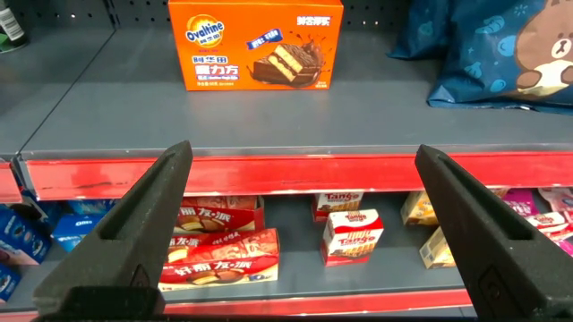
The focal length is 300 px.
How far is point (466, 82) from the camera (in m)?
0.329
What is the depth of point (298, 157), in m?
0.281
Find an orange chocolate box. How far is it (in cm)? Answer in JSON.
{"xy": [255, 45], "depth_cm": 30.2}
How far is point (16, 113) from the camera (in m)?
0.301
